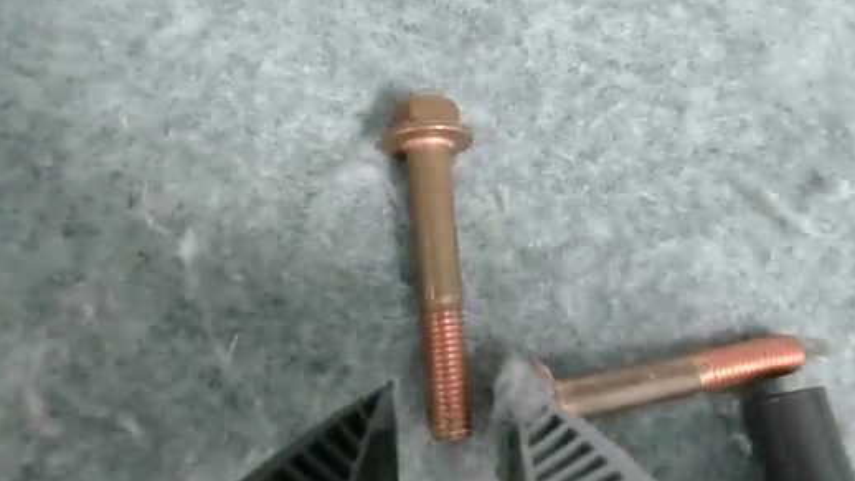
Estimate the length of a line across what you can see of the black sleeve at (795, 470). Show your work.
Actual span ≈ 1.8 cm
Edges: (765, 480), (845, 454)
Span in the image = √((845 - 765)² + (480 - 454)²) = 84 px
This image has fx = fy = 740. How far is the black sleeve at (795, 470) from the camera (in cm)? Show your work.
Depth = focal length × actual span / span in the image = 740 × 1.8 / 84 = 15.9 cm
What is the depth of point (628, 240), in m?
0.18
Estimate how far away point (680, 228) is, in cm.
18.1
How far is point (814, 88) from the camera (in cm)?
19.8
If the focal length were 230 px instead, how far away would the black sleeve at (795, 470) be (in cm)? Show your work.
Depth = focal length × actual span / span in the image = 230 × 1.8 / 84 = 4.9 cm
